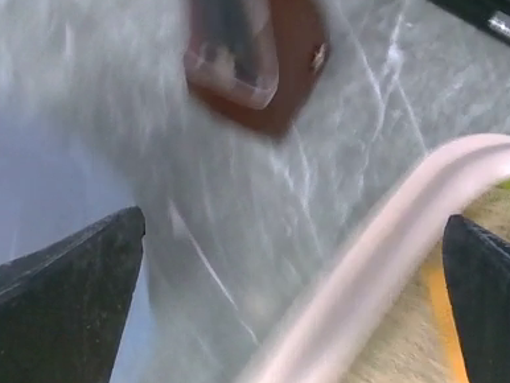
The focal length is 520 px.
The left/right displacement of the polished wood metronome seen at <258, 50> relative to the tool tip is 3.4 cm left.
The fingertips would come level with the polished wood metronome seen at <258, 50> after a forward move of 19.6 cm.
